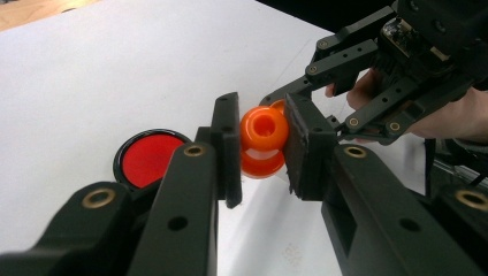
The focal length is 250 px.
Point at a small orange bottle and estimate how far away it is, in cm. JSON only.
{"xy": [262, 123], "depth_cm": 9.9}
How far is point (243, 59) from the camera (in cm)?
34.7
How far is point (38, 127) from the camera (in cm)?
21.8
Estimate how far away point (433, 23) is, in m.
0.14
